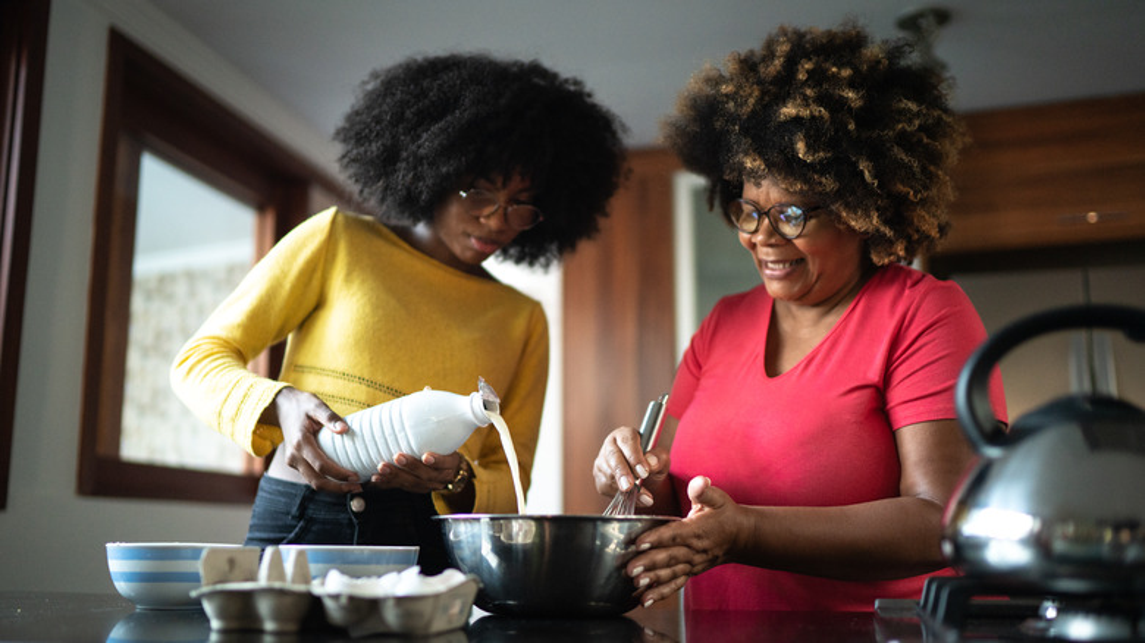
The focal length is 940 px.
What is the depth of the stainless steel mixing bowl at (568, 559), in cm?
91.7
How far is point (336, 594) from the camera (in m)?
0.767
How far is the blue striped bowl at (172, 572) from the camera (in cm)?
96.5
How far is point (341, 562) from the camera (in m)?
0.928
